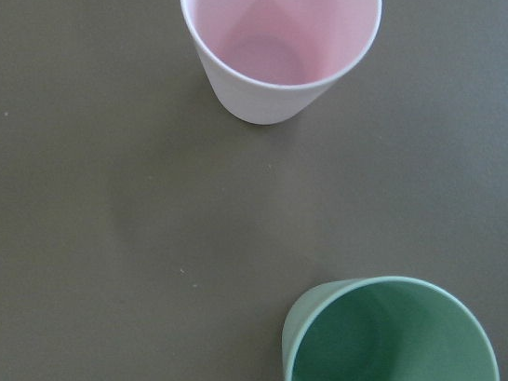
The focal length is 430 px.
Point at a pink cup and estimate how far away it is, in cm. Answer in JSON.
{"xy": [279, 30], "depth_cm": 23.7}
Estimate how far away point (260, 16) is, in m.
0.23
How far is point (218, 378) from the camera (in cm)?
22.1
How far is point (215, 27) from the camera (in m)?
0.22
